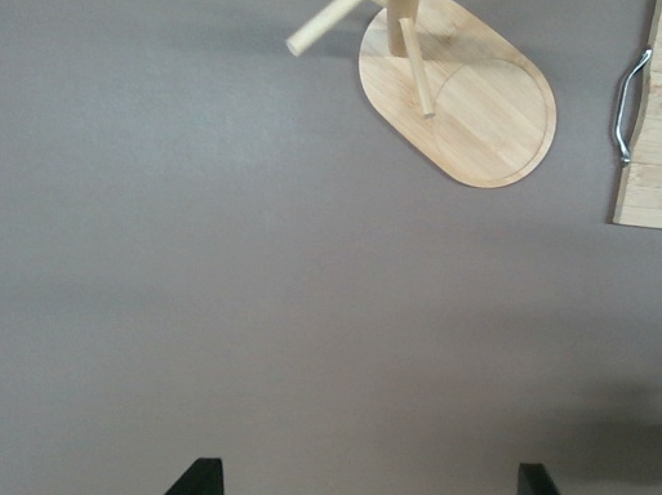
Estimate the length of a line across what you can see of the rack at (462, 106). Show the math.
True size ≈ 13.2 cm
Edge pixels: (393, 127), (478, 19)
Apparent size = √((478 − 393)² + (127 − 19)²) = 137 px
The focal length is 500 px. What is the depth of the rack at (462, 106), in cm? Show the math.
Depth = focal length × true size / apparent size = 500 × 13.2 / 137 = 48.2 cm
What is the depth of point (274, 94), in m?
0.51
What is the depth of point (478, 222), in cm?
54.8
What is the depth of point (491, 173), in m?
0.53
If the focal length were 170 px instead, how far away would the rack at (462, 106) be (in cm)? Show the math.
Depth = focal length × true size / apparent size = 170 × 13.2 / 137 = 16.4 cm
